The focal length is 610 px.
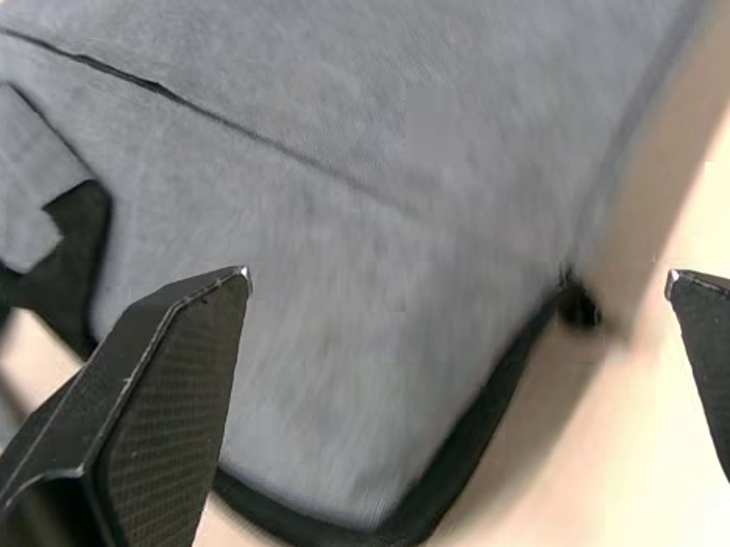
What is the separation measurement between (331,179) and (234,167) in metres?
0.03

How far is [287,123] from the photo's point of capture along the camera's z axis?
16.5 centimetres

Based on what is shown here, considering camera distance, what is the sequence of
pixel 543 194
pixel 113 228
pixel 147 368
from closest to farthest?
pixel 147 368
pixel 543 194
pixel 113 228

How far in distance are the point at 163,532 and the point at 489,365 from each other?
0.267ft

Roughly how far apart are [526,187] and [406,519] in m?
0.08

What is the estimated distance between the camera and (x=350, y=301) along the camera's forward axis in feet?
0.48

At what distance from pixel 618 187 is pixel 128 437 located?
0.12 metres

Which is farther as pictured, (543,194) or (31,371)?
(31,371)

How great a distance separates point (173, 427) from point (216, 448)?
0.02m

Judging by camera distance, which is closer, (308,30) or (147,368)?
(147,368)

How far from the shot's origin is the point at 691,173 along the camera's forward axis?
0.15 meters

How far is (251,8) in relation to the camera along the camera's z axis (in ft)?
0.61

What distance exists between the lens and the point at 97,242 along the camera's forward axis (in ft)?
0.64

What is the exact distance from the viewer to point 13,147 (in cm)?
23.1

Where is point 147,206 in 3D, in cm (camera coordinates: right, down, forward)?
(-6.7, -2.1, 19.1)

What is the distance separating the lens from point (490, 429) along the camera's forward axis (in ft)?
0.46

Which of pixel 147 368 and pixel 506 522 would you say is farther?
pixel 506 522

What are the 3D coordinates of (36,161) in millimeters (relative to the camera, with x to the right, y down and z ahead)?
(-118, -40, 222)

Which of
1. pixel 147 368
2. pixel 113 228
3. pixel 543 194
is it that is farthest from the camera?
pixel 113 228

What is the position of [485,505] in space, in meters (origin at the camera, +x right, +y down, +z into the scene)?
(0.028, 0.054, 0.144)

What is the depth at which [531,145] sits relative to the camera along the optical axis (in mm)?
139

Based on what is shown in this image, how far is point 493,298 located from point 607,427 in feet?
0.13

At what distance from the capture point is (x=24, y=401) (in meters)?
0.26
